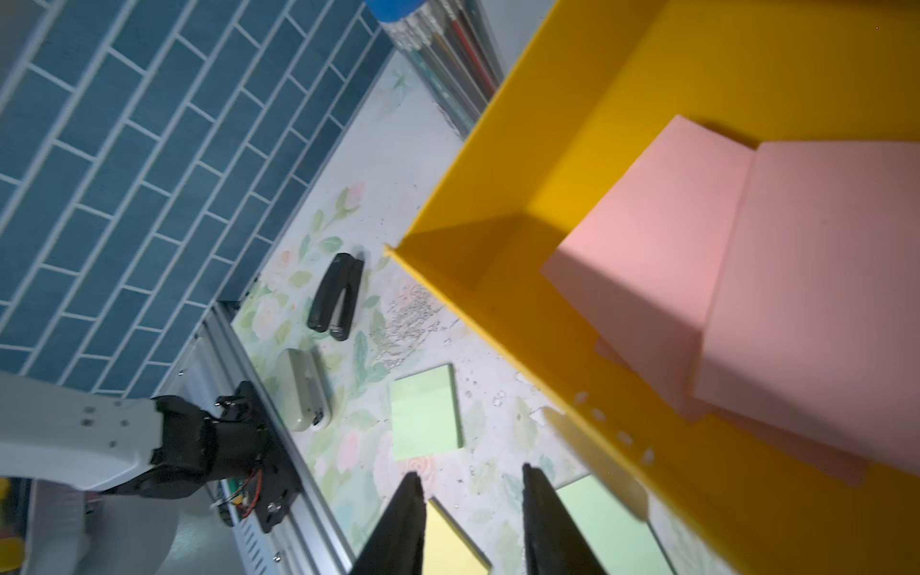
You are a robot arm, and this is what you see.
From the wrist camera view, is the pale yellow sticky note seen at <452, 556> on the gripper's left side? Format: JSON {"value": true}
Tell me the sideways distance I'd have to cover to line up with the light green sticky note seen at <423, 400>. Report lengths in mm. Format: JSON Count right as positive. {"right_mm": -50}
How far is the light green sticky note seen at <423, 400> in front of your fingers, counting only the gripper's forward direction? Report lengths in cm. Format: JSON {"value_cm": 19.7}
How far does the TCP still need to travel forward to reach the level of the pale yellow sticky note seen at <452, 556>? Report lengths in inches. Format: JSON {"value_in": 3.9}
